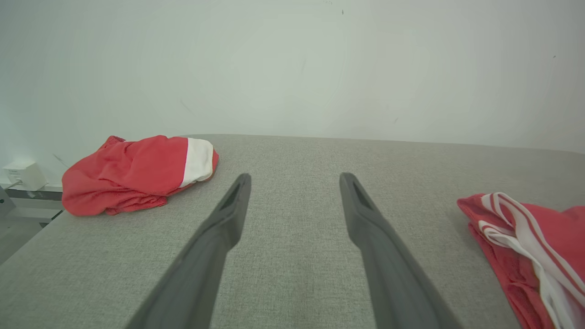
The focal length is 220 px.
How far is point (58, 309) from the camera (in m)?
0.169
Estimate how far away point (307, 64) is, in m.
0.547
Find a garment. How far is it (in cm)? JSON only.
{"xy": [122, 179], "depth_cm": 25.4}
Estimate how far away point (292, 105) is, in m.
0.595
